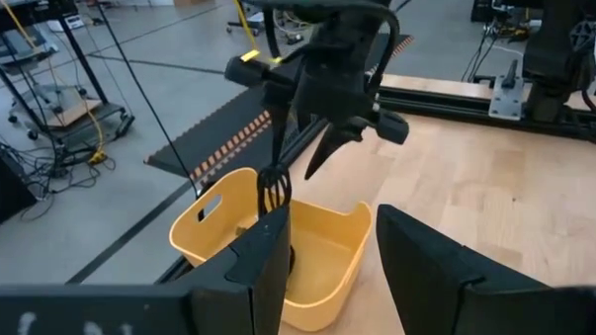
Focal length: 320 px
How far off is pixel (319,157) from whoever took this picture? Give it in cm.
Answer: 34.1 cm
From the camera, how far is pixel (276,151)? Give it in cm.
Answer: 34.5 cm
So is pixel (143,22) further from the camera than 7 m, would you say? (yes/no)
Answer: no
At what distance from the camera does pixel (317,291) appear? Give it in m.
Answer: 0.359 m
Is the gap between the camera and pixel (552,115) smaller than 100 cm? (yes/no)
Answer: yes
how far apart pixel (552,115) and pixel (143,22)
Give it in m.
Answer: 6.093 m
